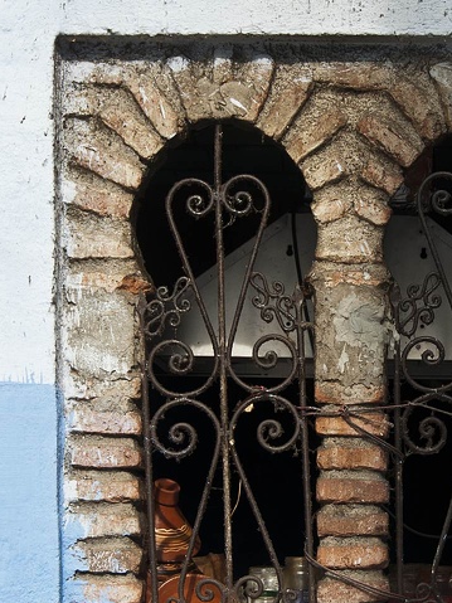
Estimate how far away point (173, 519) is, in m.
3.359
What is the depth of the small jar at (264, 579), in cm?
365.2
